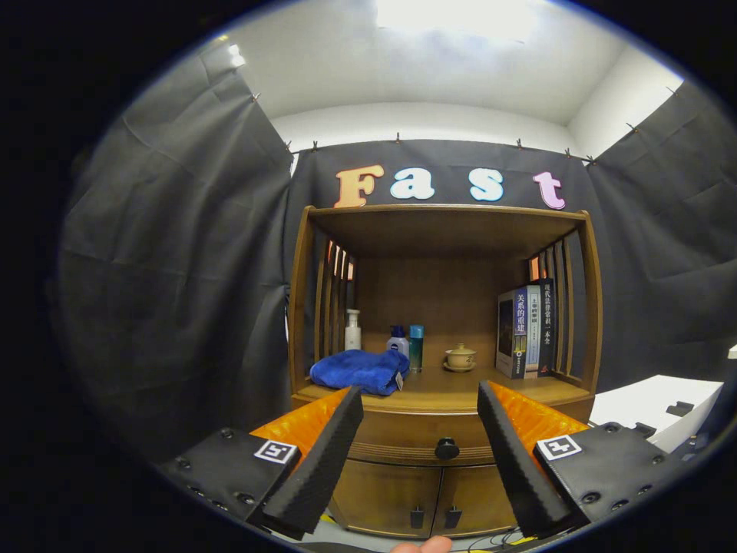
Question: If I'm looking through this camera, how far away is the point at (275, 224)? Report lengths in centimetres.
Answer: 127

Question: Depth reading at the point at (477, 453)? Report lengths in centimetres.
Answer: 29

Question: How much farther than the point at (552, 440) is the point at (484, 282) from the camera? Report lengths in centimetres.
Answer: 65

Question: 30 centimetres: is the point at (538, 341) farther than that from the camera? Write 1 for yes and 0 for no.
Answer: 1

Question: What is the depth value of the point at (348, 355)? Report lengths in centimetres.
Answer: 52

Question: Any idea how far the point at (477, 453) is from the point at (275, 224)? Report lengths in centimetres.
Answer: 136

